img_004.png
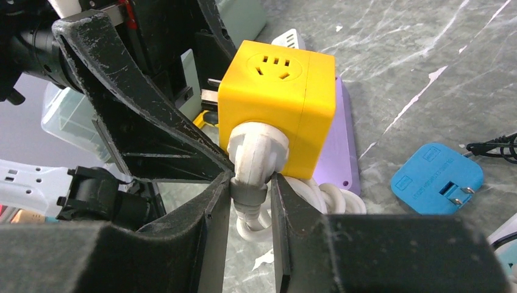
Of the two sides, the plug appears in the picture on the right.
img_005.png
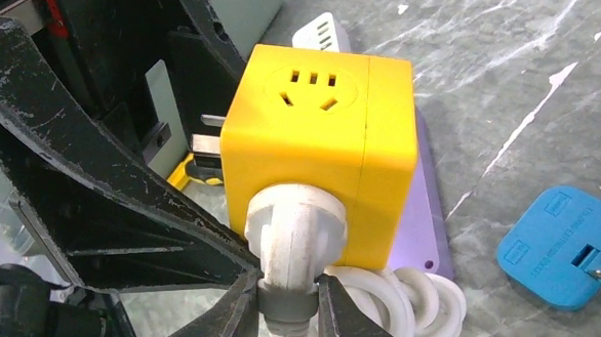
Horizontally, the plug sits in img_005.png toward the right.
